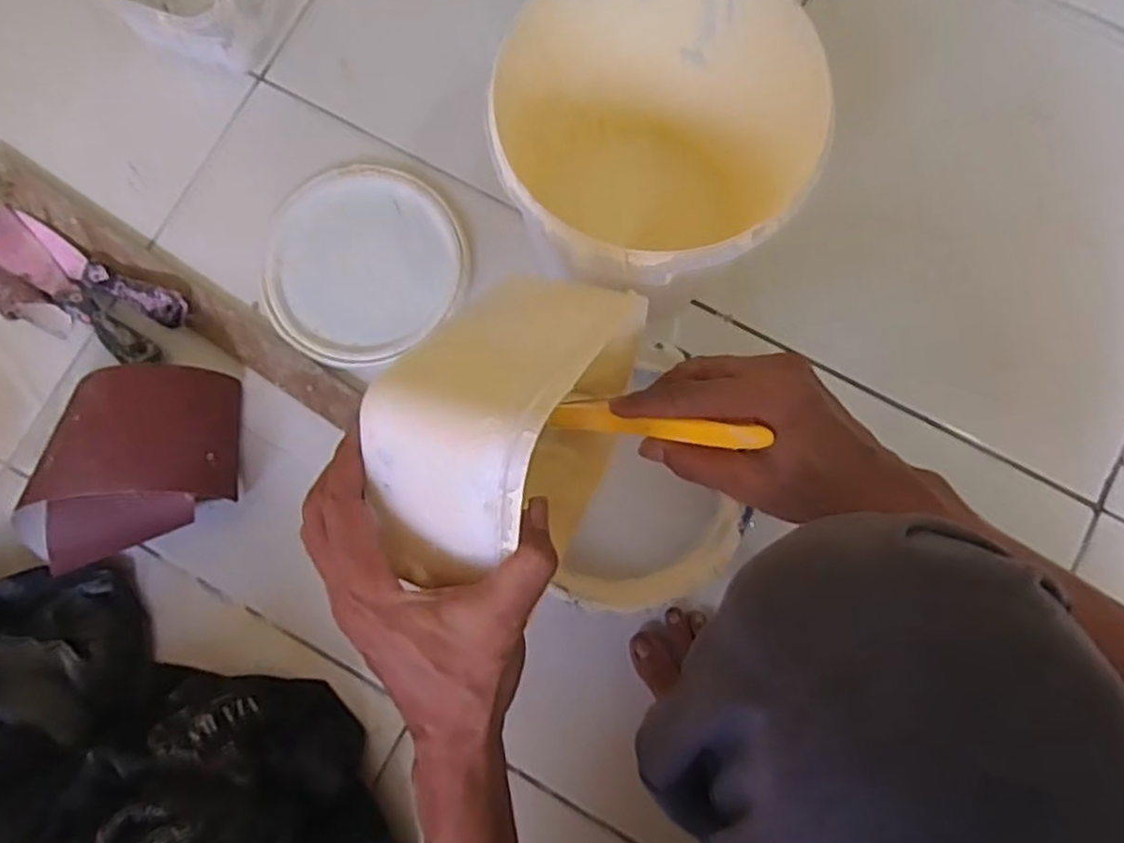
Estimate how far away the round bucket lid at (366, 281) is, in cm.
63.1
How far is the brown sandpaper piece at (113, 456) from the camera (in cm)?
57.0
